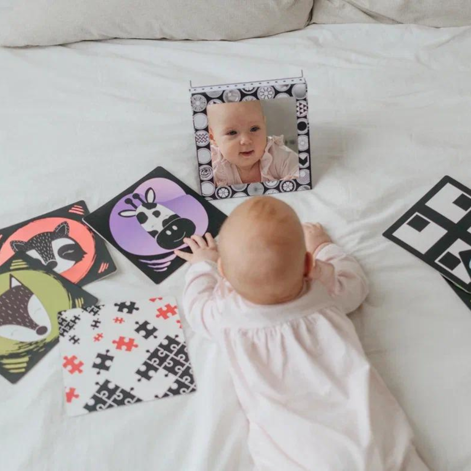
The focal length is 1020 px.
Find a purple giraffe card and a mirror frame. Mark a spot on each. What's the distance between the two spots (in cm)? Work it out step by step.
Purple giraffe card: at (155, 222), depth ≈ 153.1 cm
Mirror frame: at (248, 94), depth ≈ 150.4 cm
Offset in the image plane ≈ 23.4 cm
Depth offset = 153.1 − 150.4 = 2.7 cm
Total distance = √(offset in the image plane² + depth offset²) = √(23.4² + 2.7²) = 23.6 cm
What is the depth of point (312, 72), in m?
1.69
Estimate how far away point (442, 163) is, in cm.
157.8
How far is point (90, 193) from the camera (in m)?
1.57
